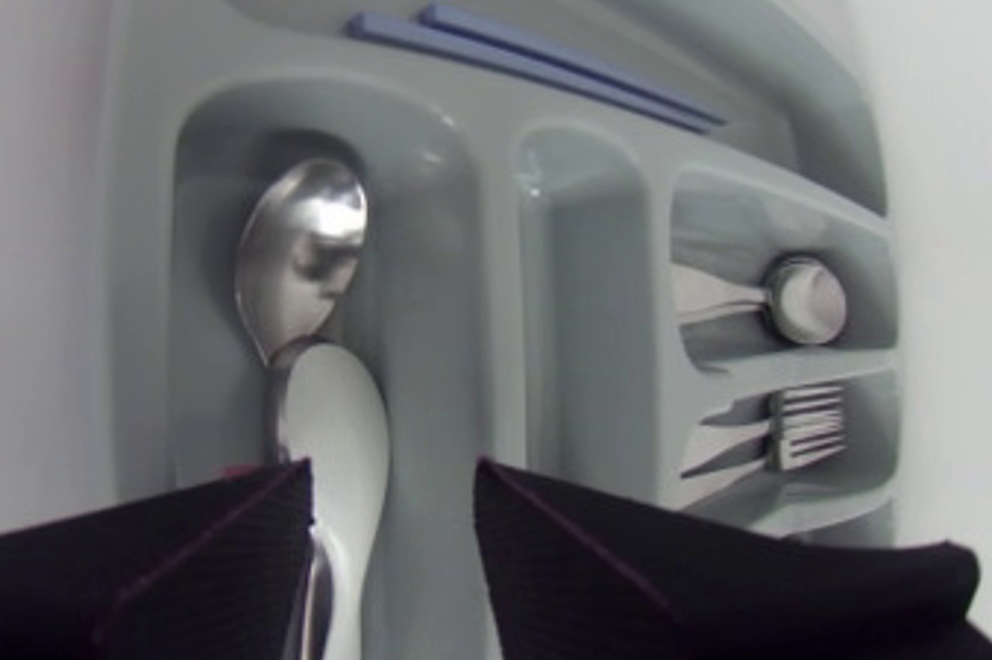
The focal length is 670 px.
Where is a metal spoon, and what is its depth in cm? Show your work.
Location: (303, 244)
Endpoints: (253, 341), (342, 163)
Size in pixels = √((342 - 253)² + (341 - 163)²) = 199 px
True size ≈ 4.0 cm
Depth = focal length × true size / size in pixels = 670 × 4.0 / 199 = 13.5 cm
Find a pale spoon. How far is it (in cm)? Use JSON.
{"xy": [336, 435], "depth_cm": 13.3}
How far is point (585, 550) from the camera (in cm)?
6.3
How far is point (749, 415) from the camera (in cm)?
25.4
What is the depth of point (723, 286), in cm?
23.8
